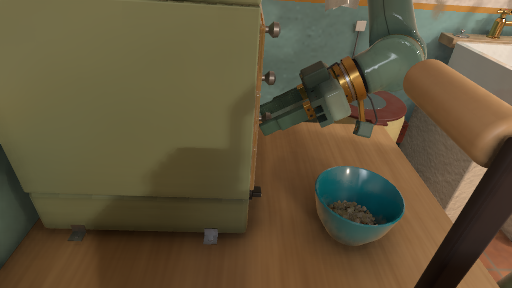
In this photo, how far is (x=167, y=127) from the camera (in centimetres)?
32.7

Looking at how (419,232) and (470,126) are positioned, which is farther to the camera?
(419,232)

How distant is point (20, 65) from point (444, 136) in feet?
4.94

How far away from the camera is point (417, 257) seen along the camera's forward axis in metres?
0.41

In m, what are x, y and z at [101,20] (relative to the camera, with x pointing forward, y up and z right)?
(0.265, 0.108, -0.136)

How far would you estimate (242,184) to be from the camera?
0.38 m

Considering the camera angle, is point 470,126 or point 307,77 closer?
point 470,126

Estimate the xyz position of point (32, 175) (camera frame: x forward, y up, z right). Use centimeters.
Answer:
(36.1, -3.8, -26.7)

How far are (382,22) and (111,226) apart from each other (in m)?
0.47

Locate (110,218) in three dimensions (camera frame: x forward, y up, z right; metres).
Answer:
(0.404, -0.100, -0.194)

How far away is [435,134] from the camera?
141.3 centimetres

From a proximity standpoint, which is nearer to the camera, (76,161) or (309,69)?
(76,161)

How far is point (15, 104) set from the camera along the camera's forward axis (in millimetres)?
309

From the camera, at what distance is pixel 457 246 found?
109 mm

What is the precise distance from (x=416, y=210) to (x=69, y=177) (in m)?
0.51

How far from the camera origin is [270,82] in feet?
1.47

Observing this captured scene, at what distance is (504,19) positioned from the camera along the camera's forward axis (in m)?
1.30

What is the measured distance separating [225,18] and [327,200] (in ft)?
1.02

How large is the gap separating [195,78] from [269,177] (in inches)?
11.16

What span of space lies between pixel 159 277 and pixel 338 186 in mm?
283

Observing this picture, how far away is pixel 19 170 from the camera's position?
0.36m

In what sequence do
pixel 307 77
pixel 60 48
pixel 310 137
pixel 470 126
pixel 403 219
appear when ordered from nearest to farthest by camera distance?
pixel 470 126, pixel 60 48, pixel 307 77, pixel 403 219, pixel 310 137

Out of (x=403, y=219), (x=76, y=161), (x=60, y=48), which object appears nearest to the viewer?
(x=60, y=48)
